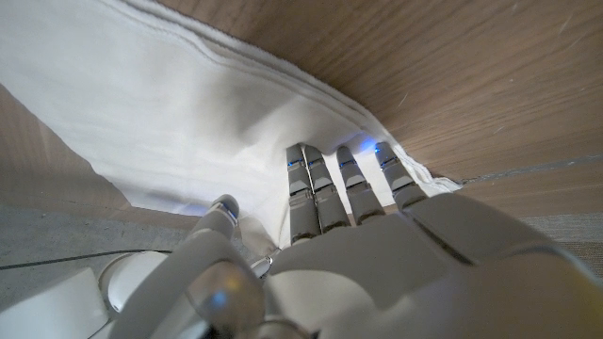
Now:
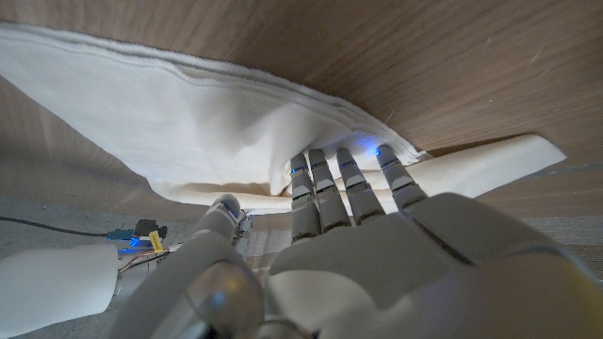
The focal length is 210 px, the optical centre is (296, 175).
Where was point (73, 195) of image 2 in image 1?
[72, 201]
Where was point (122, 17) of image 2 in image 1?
out of view
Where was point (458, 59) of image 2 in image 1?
[479, 31]
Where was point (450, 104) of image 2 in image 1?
[467, 86]
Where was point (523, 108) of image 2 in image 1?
[546, 88]
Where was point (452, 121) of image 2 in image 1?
[468, 106]
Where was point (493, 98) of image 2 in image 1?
[514, 77]
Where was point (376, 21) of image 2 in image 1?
out of view
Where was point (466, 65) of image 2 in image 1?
[488, 37]
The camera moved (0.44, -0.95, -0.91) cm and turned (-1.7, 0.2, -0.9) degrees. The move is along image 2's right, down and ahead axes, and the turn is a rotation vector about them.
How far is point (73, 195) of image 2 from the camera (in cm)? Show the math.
In image 1: (72, 201)
Lens distortion: small
With the camera's turn undone = (72, 201) rotated by (1.7, -0.2, 0.9) degrees = (71, 191)
Parallax in y = 191 - 195 = -4 px, too small to triangulate
Depth by eye ≈ 47.6 cm
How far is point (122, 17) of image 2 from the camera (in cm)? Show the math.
In image 1: out of view, so can't triangulate
Depth by eye ≈ 9.7 cm
